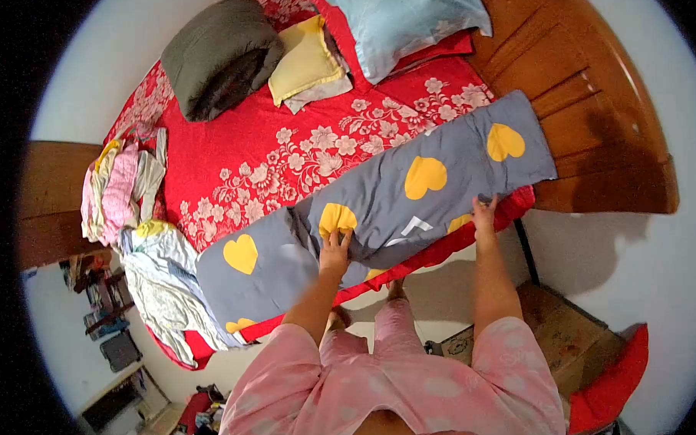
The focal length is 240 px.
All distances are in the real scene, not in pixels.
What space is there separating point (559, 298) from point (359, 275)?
1.02 metres

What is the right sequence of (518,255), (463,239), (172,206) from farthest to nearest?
(518,255), (172,206), (463,239)

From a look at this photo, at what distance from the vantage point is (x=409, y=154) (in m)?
0.64

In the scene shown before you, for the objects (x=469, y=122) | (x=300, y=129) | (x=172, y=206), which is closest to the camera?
(x=469, y=122)

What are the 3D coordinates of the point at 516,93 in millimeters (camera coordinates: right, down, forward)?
(469, -373, 481)

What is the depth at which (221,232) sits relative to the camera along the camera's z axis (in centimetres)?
89.3

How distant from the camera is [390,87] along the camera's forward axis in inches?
28.33

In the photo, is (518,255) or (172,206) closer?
(172,206)

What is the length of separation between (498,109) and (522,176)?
0.22 metres

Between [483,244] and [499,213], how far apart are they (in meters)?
0.25

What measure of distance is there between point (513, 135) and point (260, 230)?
821 mm

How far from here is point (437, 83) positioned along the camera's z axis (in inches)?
26.83

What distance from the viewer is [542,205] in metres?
0.64

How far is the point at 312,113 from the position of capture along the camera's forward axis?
780 mm

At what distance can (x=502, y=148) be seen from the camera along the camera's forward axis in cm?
58.4

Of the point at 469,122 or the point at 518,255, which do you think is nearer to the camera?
the point at 469,122

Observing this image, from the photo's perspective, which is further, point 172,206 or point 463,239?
point 172,206

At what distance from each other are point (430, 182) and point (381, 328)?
1.650ft

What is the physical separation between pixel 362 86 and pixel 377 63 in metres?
0.12

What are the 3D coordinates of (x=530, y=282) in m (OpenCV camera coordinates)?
(0.986, 0.353, 0.965)

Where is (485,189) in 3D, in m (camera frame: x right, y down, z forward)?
(0.406, -0.088, 0.615)

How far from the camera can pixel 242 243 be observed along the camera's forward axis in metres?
0.69

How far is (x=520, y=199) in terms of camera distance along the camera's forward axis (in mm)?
634
